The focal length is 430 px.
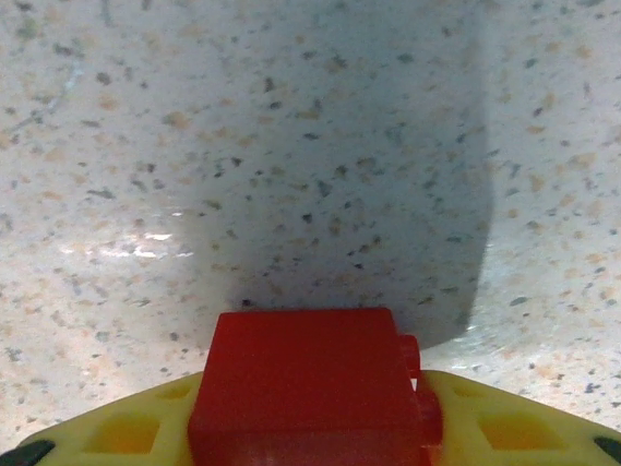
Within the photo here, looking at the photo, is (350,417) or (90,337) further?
(90,337)

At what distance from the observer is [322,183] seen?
0.08 metres

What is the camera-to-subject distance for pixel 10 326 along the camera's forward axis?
103 millimetres

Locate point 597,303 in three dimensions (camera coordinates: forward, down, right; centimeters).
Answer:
(9.3, 1.6, 6.4)

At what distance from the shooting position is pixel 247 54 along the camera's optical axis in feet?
0.24

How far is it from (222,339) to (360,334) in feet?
0.09

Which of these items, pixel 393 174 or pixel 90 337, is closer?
pixel 393 174

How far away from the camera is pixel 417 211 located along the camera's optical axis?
0.09 m

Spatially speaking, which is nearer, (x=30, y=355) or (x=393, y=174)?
(x=393, y=174)

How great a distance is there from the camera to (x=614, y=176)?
0.262 feet

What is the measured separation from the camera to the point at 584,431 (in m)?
0.06

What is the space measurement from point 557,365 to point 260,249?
3.01 inches

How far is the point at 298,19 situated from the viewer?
70 millimetres

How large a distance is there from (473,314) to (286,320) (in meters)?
0.04

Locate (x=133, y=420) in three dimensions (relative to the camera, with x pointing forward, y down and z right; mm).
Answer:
(70, 31, -29)

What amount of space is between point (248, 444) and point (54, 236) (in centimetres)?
6.0

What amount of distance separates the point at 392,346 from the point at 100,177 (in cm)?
6.7

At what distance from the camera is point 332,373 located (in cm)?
7.8

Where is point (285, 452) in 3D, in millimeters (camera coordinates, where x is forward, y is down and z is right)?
(70, 36, -4)

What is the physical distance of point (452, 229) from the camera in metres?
0.09

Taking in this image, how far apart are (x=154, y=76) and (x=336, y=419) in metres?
0.07
